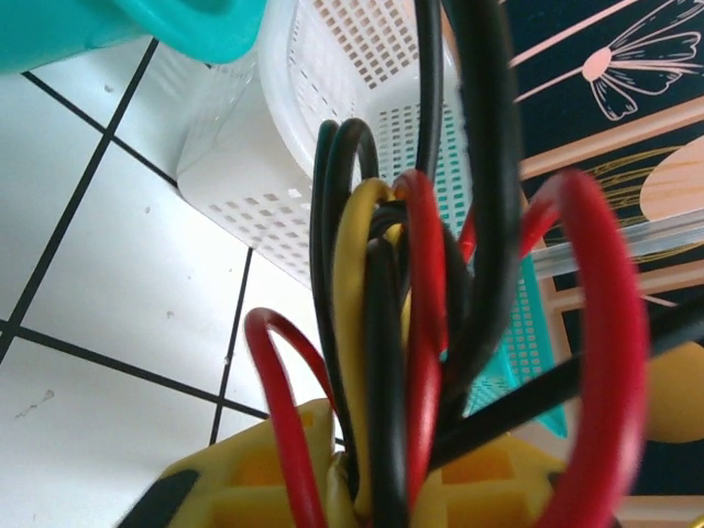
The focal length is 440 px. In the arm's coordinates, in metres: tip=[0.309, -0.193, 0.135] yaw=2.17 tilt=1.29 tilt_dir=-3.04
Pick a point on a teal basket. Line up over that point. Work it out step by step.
Teal basket: at (42, 32)
Spot straight below the gripper: (42, 461)
Error right in the image ≈ -0.070 m
Error up in the image ≈ 0.107 m
Image right, in the arm's axes = (cos(yaw), sin(yaw)) = (cos(2.17), sin(2.17)) = (-0.564, 0.826)
Image up, in the arm's axes = (-sin(yaw), cos(yaw)) = (-0.826, -0.564)
Move = error right × image right + error up × image up = -0.070 × (-0.564, 0.826) + 0.107 × (-0.826, -0.564) = (-0.049, -0.118) m
Target = tip + move = (0.309, -0.193) + (-0.049, -0.118) = (0.260, -0.311) m
Distance to move = √((-0.049)² + (-0.118)²) = 0.128 m
Lined up already (within 0.02 m)? 0.128 ≥ 0.02, so no
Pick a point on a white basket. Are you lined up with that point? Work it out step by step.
White basket: at (331, 59)
Spot straight below the gripper: (42, 461)
Error right in the image ≈ 0.133 m
Error up in the image ≈ 0.391 m
Image right, in the arm's axes = (cos(yaw), sin(yaw)) = (cos(2.17), sin(2.17)) = (-0.564, 0.826)
Image up, in the arm's axes = (-sin(yaw), cos(yaw)) = (-0.826, -0.564)
Move = error right × image right + error up × image up = 0.133 × (-0.564, 0.826) + 0.391 × (-0.826, -0.564) = (-0.398, -0.111) m
Target = tip + move = (0.309, -0.193) + (-0.398, -0.111) = (-0.089, -0.304) m
Distance to move = √((-0.398)² + (-0.111)²) = 0.413 m
Lined up (within 0.02 m)? 0.413 ≥ 0.02, so no
